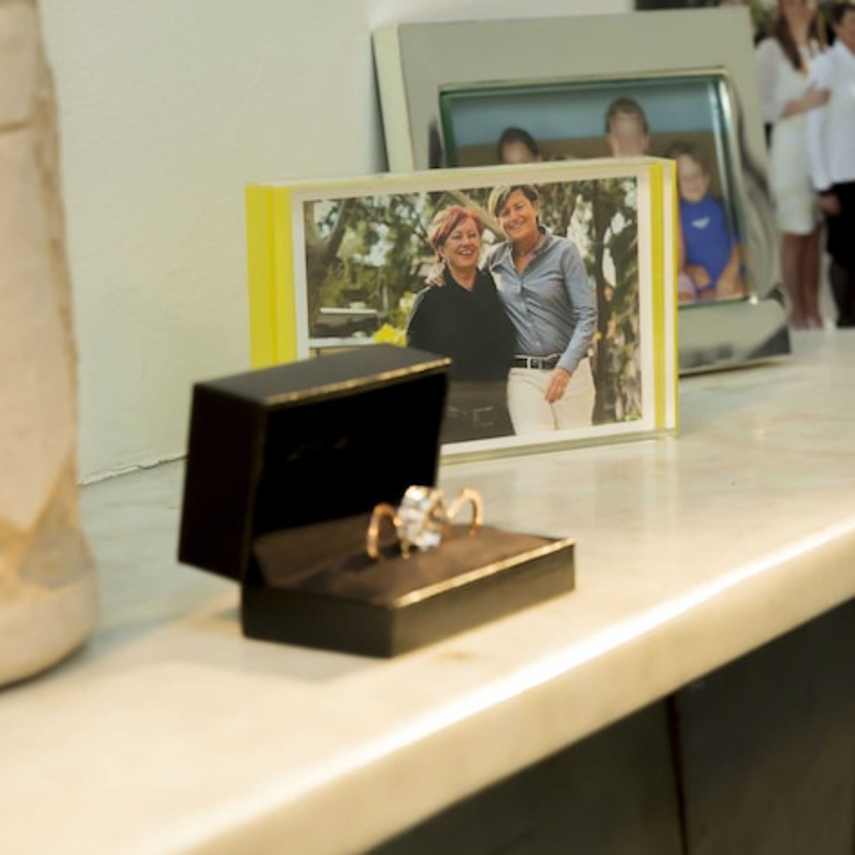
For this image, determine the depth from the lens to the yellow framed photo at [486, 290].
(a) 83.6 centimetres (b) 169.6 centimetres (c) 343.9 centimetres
(a) 83.6 centimetres
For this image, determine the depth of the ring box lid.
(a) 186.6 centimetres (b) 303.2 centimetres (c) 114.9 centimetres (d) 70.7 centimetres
(d) 70.7 centimetres
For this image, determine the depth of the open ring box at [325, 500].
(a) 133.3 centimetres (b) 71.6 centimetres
(b) 71.6 centimetres
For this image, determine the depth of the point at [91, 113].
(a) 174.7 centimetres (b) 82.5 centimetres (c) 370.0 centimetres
(b) 82.5 centimetres
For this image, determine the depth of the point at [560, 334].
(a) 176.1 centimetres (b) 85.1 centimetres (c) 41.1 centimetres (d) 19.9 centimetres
(b) 85.1 centimetres
